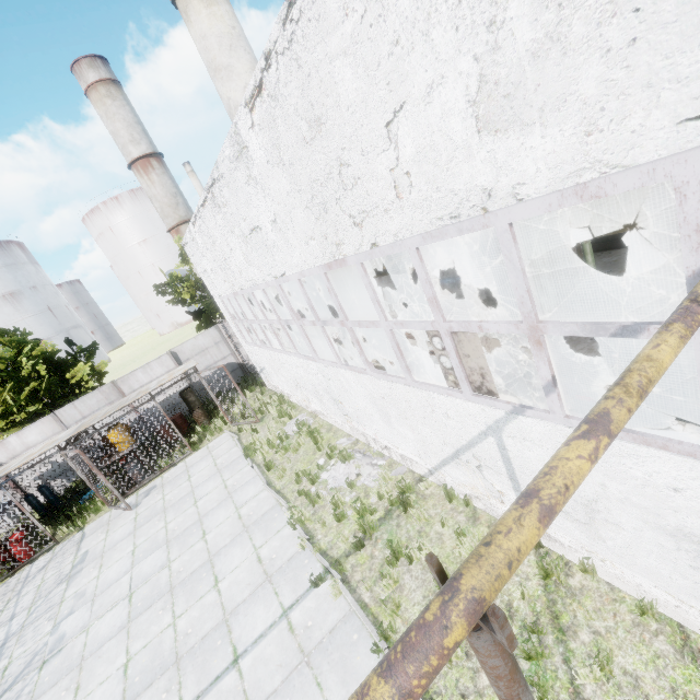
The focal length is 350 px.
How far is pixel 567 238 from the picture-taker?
3553 millimetres

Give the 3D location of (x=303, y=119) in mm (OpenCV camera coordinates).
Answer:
(-613, -3035, 4613)

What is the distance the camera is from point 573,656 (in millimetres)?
4270

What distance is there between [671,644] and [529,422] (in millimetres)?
2893

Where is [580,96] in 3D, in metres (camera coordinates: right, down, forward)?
(1.51, -1.66, 2.30)

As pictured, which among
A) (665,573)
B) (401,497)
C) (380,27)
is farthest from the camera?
(401,497)

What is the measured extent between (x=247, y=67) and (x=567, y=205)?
808 inches

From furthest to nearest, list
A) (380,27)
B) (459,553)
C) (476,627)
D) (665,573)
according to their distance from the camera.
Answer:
(459,553) > (665,573) > (380,27) > (476,627)

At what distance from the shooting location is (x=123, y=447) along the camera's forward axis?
13695 mm

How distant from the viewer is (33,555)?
12.9 m

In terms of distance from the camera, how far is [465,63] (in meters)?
2.73

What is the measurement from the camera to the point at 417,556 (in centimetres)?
618

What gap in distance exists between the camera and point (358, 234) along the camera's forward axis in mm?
5016

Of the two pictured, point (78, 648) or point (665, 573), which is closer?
point (665, 573)

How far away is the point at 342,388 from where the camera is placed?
9.12 m

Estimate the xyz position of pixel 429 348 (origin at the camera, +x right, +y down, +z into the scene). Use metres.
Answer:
(1.91, -0.04, 8.41)

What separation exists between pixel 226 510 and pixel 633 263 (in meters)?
16.0

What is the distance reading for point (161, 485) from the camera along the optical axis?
13547mm

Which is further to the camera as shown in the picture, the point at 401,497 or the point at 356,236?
the point at 401,497

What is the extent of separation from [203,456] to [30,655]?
6.75 m

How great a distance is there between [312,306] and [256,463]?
6.62 m

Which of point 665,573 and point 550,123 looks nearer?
point 550,123

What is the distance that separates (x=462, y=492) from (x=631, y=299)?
27.9ft
